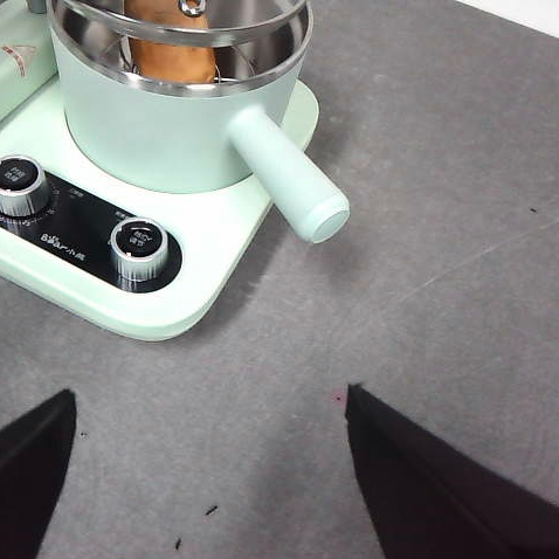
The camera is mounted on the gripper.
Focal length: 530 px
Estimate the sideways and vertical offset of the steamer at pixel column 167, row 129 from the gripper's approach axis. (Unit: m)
The sideways and vertical offset from the gripper's axis to the steamer at pixel column 167, row 129 is 0.025 meters to the left and 0.043 meters up.
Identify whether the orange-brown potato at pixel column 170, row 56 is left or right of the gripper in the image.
Going by the photo, left.
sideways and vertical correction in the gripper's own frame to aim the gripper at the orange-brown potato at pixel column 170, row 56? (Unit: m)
Go 0.024 meters to the left and 0.081 meters up.
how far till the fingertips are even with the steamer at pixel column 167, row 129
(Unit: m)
Around 0.207 meters to go.
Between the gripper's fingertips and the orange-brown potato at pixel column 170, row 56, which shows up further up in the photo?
The orange-brown potato at pixel column 170, row 56 is further up in the photo.
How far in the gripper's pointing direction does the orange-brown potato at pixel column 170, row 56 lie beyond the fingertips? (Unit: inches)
9.2 inches ahead.
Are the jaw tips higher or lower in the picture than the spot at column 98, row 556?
In the picture, the jaw tips appear higher than the spot at column 98, row 556.
